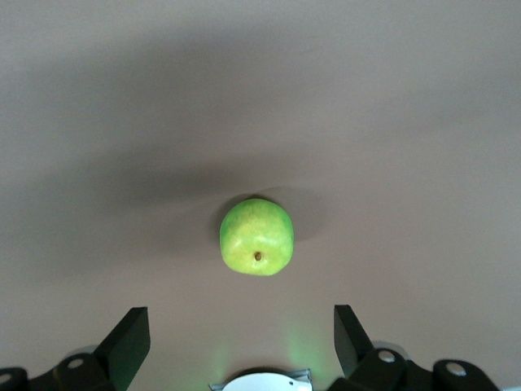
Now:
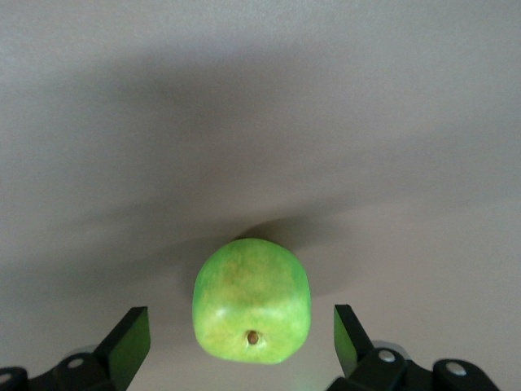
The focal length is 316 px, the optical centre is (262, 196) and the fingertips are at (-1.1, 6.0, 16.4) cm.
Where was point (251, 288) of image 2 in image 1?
[258, 225]
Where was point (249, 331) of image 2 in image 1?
[256, 252]
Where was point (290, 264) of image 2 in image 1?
[281, 213]
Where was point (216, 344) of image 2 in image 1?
[236, 260]
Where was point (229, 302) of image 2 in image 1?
[245, 233]
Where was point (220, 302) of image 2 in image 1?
[239, 233]
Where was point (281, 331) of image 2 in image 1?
[275, 251]
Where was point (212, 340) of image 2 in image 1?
[234, 256]
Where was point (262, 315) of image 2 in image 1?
[264, 241]
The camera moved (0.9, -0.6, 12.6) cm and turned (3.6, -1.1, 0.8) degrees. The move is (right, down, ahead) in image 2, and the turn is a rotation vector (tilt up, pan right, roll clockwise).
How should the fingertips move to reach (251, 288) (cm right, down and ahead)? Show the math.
Same point in image 1: (258, 225)
Lens distortion: small
Corrected for the turn = (258, 225) rotated by (-3.6, 1.1, -0.8) degrees = (265, 245)
Parallax in y = 245 - 288 = -43 px
Pixels from centre = 245 - 196 = 49 px
Depth = (focal length * move down - pixels from centre * move ahead) / parallax = (316 * (-0.6) - 49 * 12.6) / (-43) = (-189.6 - 617.4) / (-43) = -807 / (-43) = 18.8 cm
Right of the camera = (x - centre x) * depth / focal length = (251 - 262) * 18.8 / 316 = -0.7 cm
Down from the camera = (y - centre y) * depth / focal length = (288 - 196) * 18.8 / 316 = 5.5 cm
From the fingertips = (right, down, depth) - fingertips = (-0.7, 5.5, 18.8) - (-1.1, 6.0, 16.4) = (0.4, -0.5, 2.4) cm
Between the fingers? no
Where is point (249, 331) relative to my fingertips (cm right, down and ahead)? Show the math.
Same point in image 1: (256, 252)
Lens distortion: small
Corrected for the turn = (256, 252) rotated by (-3.6, 1.1, -0.8) degrees = (263, 273)
Parallax in y = 273 - 331 = -58 px
Pixels from centre = 273 - 196 = 77 px
Depth = (focal length * move down - pixels from centre * move ahead) / parallax = (316 * (-0.6) - 77 * 12.6) / (-58) = (-189.6 - 970.2) / (-58) = -1159.8 / (-58) = 20.0 cm
Right of the camera = (x - centre x) * depth / focal length = (249 - 262) * 20.0 / 316 = -0.8 cm
Down from the camera = (y - centre y) * depth / focal length = (331 - 196) * 20.0 / 316 = 8.5 cm
From the fingertips = (right, down, depth) - fingertips = (-0.8, 8.5, 20.0) - (-1.1, 6.0, 16.4) = (0.3, 2.5, 3.6) cm
Between the fingers? no
